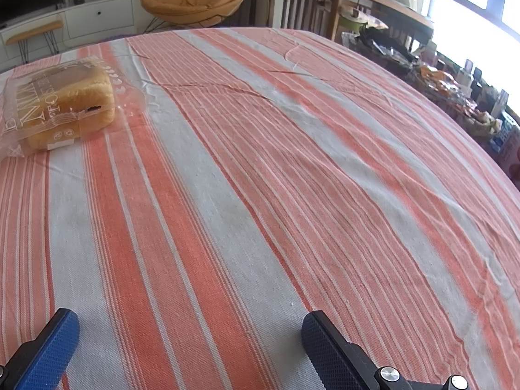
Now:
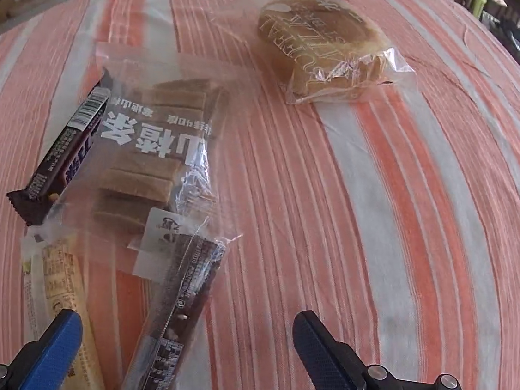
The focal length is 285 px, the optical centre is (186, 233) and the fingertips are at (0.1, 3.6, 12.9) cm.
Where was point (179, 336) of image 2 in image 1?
out of view
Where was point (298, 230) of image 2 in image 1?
out of view
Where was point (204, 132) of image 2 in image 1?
out of view
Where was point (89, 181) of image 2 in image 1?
out of view
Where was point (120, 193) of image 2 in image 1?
out of view
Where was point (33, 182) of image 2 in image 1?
out of view
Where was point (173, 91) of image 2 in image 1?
out of view
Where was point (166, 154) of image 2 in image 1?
out of view
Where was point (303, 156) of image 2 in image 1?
[22, 197]
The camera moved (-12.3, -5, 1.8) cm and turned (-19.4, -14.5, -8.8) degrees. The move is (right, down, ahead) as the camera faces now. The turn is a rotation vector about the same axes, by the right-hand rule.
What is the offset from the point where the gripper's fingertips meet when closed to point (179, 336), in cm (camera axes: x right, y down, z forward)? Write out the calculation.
In image 1: out of view, so can't triangulate
Depth ≈ 11.4 cm
Right of the camera ≈ -0.3 cm
Down from the camera ≈ 4.3 cm
Offset = (right, down, depth) - fingertips = (-0.3, 4.3, 11.4) - (0.1, 3.6, 12.9) = (-0.4, 0.7, -1.5) cm
Between the fingers? yes
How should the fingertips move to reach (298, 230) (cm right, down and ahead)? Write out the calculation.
In image 1: out of view, so can't triangulate
Depth ≈ 13.5 cm
Right of the camera ≈ 5.6 cm
Down from the camera ≈ -0.1 cm
Offset = (right, down, depth) - fingertips = (5.6, -0.1, 13.5) - (0.1, 3.6, 12.9) = (5.5, -3.7, 0.6) cm
Between the fingers? no
